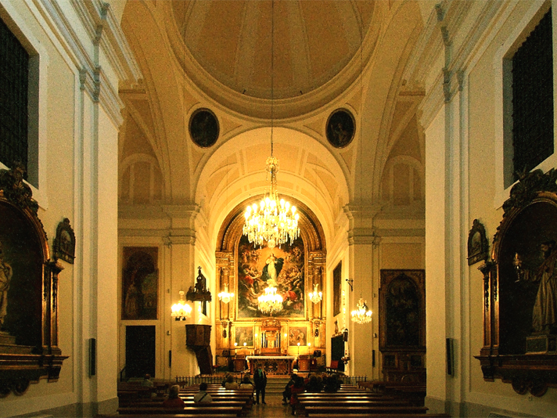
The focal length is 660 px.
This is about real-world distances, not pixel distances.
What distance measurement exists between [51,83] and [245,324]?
24.7m

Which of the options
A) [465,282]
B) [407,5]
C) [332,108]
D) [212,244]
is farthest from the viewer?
[212,244]

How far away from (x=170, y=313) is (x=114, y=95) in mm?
10416

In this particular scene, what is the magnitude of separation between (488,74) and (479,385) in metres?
3.67

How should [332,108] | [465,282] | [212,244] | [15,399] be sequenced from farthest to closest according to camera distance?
[212,244]
[332,108]
[465,282]
[15,399]

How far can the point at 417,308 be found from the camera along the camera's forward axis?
19336mm

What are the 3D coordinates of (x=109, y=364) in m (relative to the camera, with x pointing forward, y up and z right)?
(9.36, -2.21, -2.41)

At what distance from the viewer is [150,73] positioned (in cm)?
1640

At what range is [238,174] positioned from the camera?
80.9 feet

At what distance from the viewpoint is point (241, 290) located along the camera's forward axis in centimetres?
3181

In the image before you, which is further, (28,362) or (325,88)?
(325,88)

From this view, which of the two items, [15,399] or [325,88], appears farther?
[325,88]

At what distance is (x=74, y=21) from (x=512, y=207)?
5.63 meters

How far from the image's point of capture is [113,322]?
9.69 meters

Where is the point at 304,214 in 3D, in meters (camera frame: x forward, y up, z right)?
(30.94, -0.24, 1.23)

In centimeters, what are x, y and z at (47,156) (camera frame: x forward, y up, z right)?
(733, 58, -258)

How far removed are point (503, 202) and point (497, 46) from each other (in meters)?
1.89

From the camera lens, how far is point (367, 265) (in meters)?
19.4

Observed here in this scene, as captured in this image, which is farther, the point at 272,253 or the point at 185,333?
the point at 272,253

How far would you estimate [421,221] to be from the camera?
19.7 m

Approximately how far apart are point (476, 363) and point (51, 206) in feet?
17.4

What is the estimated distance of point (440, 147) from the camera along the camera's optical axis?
9406 mm

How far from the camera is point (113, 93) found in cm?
984
